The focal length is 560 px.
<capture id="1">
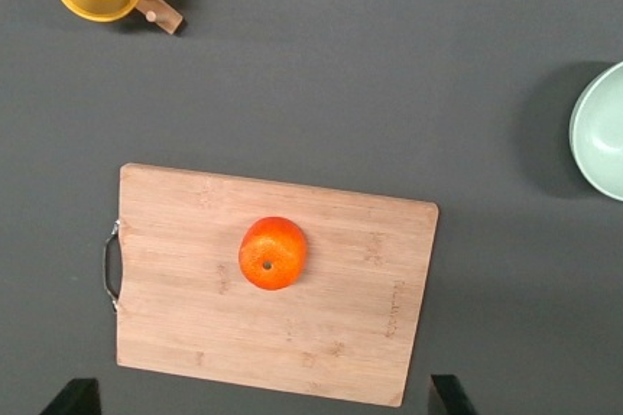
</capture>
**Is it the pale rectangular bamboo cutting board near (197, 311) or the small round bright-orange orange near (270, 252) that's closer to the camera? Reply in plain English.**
Comparing the pale rectangular bamboo cutting board near (197, 311) and the small round bright-orange orange near (270, 252), the smaller distance from the camera belongs to the small round bright-orange orange.

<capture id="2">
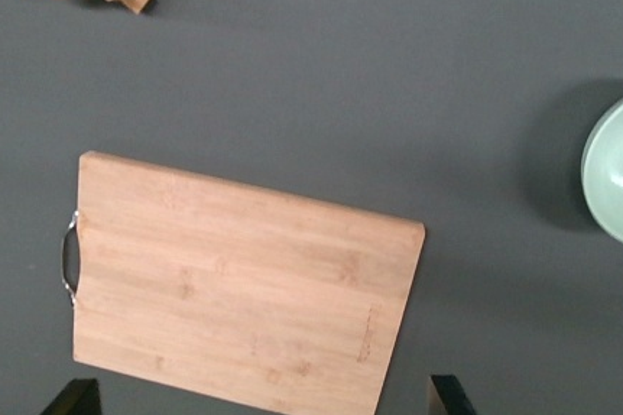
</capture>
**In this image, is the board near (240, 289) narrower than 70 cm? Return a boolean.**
True

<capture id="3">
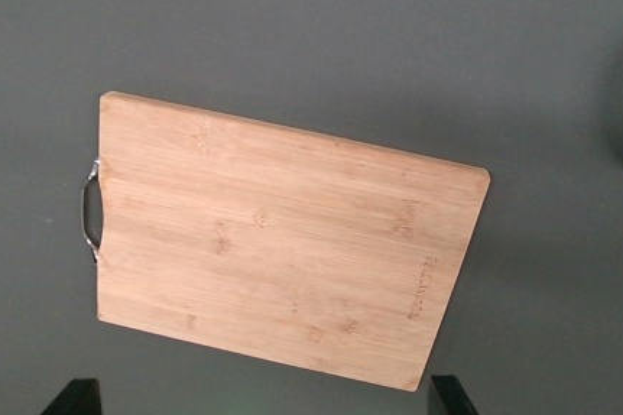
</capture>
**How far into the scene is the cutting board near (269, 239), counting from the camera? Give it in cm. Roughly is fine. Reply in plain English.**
The cutting board near (269, 239) is at a depth of 50 cm.

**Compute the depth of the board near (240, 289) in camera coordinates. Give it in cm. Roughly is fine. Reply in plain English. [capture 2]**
From where the picture was taken, the board near (240, 289) is about 55 cm away.

